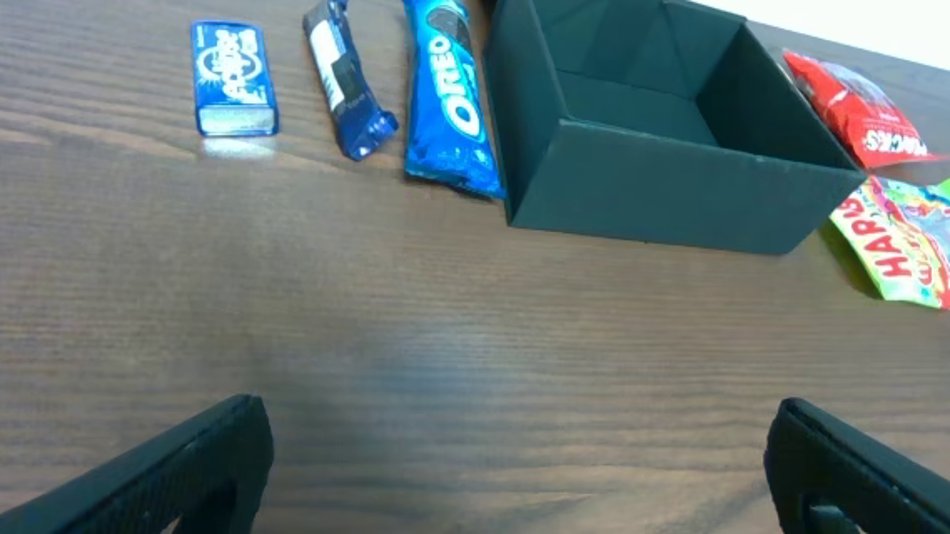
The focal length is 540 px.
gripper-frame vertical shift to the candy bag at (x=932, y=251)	Down 0.115 m
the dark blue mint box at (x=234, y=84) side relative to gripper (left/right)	Left
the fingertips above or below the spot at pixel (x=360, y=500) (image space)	Above
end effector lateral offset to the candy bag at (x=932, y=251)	Right 0.312 m
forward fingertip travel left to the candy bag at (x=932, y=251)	0.284 m
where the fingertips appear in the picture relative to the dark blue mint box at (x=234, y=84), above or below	Below
